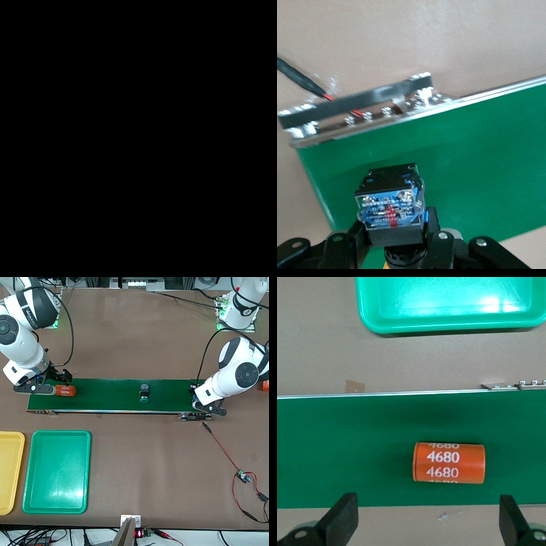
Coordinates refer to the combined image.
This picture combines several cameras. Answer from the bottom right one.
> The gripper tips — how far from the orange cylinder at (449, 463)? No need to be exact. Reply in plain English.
It's 10 centimeters.
